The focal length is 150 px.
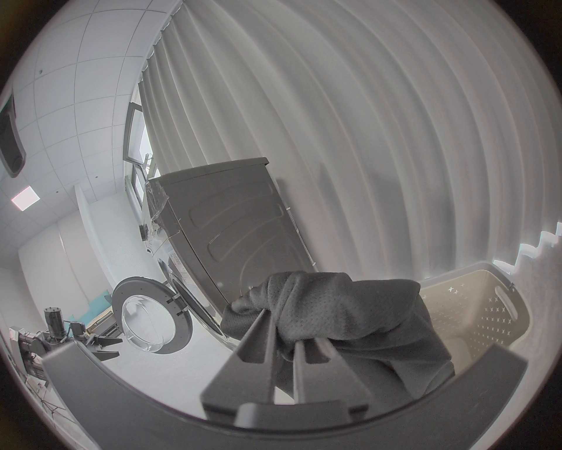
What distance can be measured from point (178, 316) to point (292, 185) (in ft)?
2.712

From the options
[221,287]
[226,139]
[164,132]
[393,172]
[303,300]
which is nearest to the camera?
[303,300]

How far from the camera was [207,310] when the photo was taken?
337mm

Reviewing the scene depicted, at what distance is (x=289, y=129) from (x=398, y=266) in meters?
0.847

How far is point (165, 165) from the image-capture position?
1179 millimetres

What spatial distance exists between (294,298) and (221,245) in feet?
0.955

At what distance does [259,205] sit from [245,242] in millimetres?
132

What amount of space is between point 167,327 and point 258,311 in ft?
2.710

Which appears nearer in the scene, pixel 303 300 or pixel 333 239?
pixel 303 300

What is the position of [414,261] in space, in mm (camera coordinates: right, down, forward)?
(573, 159, 512)

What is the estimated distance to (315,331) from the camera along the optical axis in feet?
0.209

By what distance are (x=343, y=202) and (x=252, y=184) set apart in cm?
36.4

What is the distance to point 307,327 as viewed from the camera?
0.065 meters

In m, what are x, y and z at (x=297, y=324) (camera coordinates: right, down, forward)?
(0.008, 0.050, 0.067)

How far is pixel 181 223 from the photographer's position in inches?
10.66

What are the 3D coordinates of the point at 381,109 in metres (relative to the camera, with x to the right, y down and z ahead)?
(0.342, -0.394, 0.380)

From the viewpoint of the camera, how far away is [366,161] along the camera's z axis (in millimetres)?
546

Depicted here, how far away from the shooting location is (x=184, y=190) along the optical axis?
0.950 ft

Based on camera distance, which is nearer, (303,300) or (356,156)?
(303,300)

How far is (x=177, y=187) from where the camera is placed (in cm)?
27.7

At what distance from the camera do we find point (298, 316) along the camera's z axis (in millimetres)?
69

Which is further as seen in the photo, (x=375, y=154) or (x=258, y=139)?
(x=258, y=139)

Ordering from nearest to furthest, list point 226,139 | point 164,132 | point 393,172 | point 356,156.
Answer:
1. point 393,172
2. point 356,156
3. point 226,139
4. point 164,132
